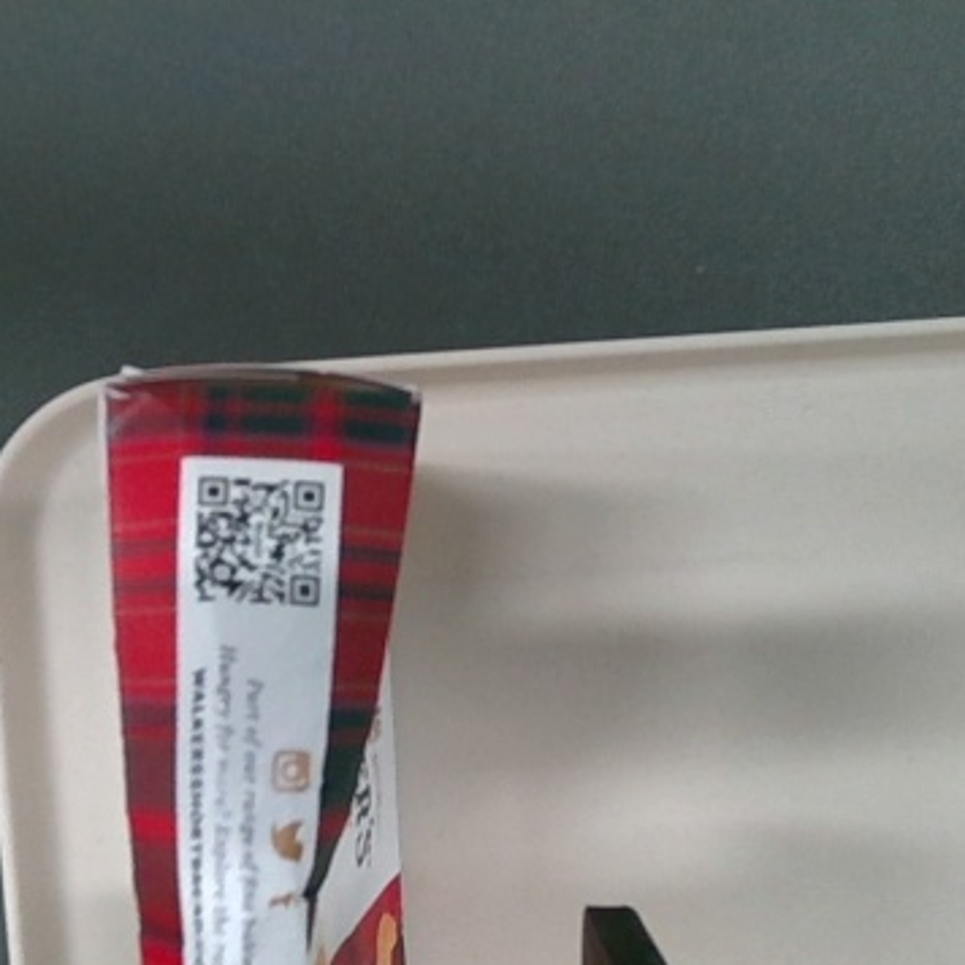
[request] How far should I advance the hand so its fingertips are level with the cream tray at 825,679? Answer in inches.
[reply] Around 2.8 inches
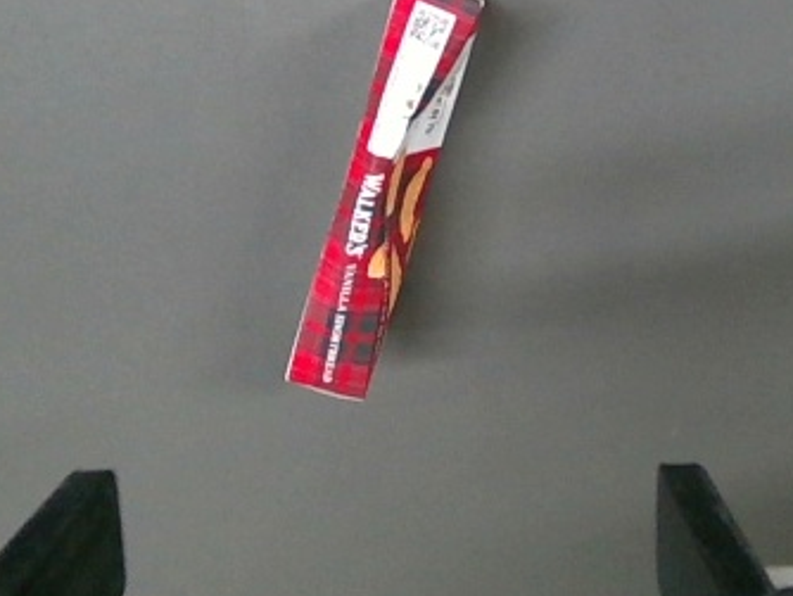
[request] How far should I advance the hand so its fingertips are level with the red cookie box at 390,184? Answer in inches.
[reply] Around 11.2 inches
